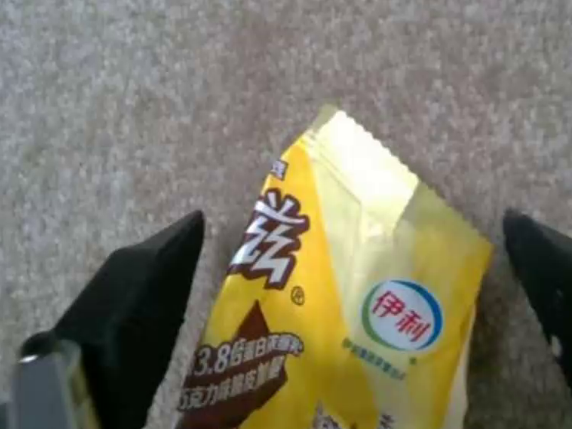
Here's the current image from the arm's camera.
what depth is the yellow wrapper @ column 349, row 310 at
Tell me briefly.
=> Roughly 3.9 inches from the viewpoint.
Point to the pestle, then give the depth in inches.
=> I can't see the pestle here.
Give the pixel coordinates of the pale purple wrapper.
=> I don't see a pale purple wrapper.
